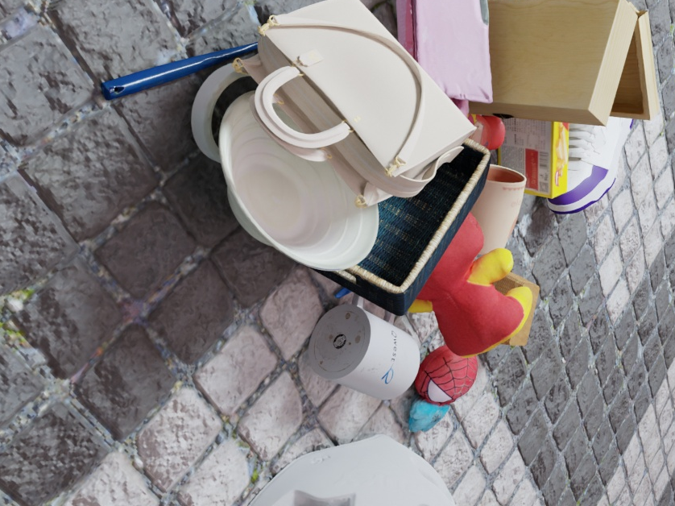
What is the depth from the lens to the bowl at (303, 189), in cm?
66.2
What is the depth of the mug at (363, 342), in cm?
83.0
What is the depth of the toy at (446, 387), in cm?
97.2
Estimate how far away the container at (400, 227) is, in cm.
75.9
